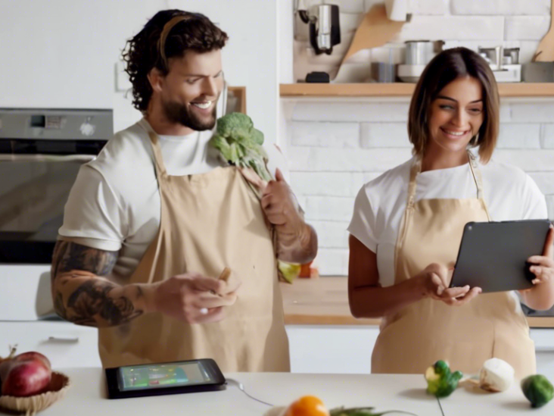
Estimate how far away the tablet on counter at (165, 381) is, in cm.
140.9
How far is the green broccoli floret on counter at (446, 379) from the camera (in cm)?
137.2
